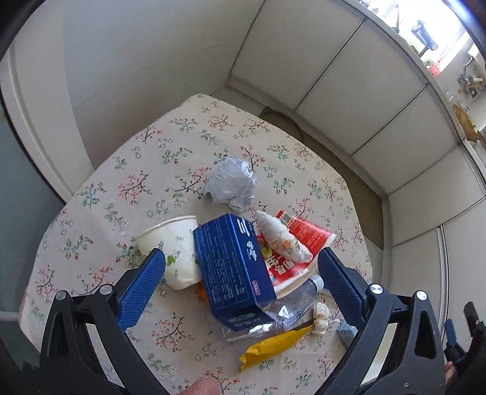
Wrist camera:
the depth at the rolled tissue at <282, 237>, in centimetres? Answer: roughly 22.4 cm
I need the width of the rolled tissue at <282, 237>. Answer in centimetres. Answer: roughly 3.2 cm
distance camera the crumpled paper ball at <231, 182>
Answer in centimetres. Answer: roughly 24.2 cm
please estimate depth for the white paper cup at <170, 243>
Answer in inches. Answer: roughly 7.9 in
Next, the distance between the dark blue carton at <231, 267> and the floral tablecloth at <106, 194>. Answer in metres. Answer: roughly 0.207 m
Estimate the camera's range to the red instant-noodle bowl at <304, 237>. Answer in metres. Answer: roughly 0.244 m
